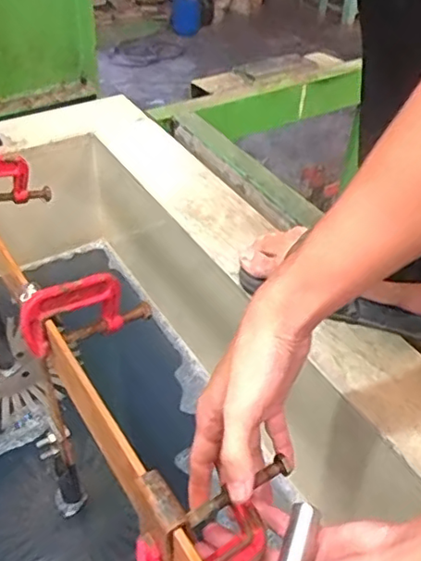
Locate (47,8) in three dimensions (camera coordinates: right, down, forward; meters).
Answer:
(-0.342, -0.570, 1.222)

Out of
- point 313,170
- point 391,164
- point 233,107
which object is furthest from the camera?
point 313,170

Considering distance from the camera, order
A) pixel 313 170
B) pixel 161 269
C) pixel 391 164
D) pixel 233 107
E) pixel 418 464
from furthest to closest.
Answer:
pixel 313 170 > pixel 233 107 > pixel 161 269 > pixel 418 464 > pixel 391 164

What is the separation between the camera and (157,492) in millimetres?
356

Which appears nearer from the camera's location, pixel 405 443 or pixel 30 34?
pixel 405 443

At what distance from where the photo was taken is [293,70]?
113.6cm

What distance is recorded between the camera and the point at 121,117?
974 millimetres

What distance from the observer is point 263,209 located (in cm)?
84.9

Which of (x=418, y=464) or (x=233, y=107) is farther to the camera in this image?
(x=233, y=107)

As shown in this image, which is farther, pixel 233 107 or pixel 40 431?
pixel 233 107

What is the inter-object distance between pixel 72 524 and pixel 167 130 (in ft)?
2.071

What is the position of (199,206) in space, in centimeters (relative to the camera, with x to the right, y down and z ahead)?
(-1.6, -10.0, 79.5)

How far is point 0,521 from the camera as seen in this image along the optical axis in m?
0.701

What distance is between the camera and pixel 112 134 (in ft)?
3.142

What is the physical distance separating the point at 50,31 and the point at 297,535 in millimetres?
1173

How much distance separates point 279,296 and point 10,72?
103.7 centimetres

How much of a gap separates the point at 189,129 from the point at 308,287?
64.3 cm

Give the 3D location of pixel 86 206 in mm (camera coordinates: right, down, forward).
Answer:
(-220, -130, 1025)

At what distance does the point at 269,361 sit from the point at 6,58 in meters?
1.051

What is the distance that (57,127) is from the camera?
941 mm

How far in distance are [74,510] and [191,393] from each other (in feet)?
0.729

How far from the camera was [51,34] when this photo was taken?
124.5 centimetres

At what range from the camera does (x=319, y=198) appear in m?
2.743
